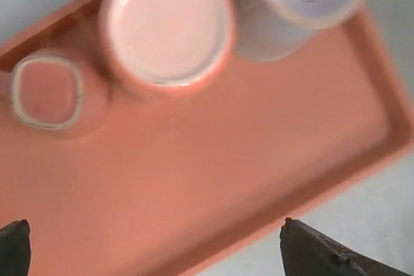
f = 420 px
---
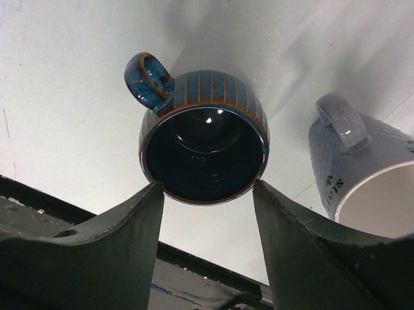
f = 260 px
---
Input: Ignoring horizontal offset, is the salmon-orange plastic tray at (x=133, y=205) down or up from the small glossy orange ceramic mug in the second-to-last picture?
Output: Down
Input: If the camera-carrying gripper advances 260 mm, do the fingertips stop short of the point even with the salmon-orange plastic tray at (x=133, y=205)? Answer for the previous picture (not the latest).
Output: No
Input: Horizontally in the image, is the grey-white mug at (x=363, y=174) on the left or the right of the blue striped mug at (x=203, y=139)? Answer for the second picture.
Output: Right
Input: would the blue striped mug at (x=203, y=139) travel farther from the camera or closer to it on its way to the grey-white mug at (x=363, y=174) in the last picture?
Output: Closer
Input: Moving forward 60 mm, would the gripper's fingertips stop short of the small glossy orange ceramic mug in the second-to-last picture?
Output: Yes
